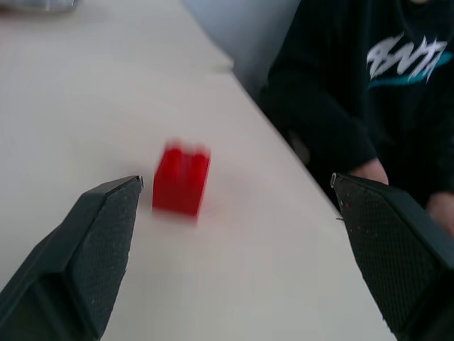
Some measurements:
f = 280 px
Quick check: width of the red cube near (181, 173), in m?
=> Roughly 0.029 meters.
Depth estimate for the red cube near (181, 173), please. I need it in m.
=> Roughly 0.170 meters.
